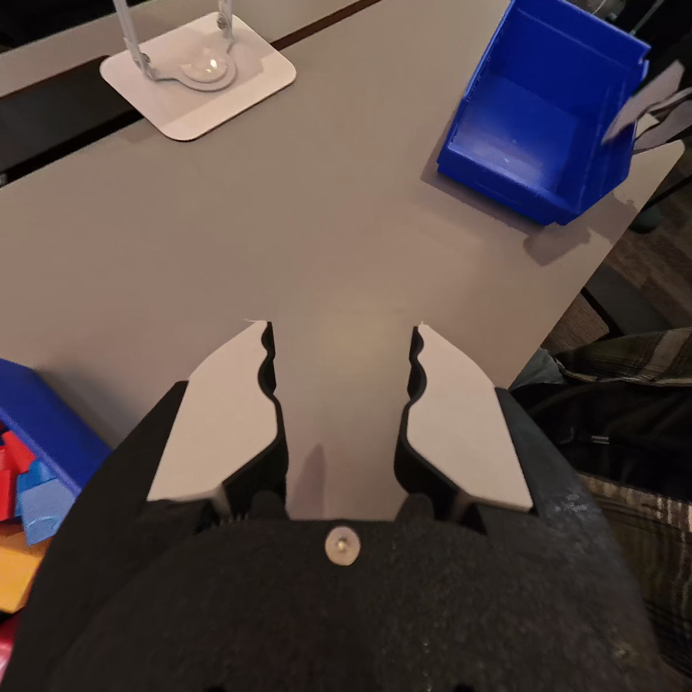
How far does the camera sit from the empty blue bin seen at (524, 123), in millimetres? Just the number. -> 482
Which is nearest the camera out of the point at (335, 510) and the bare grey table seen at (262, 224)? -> point at (335, 510)
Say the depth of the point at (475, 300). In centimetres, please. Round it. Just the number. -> 39
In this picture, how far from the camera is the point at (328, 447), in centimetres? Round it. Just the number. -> 31
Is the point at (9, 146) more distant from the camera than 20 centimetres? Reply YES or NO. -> YES
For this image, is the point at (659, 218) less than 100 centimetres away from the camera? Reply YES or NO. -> NO
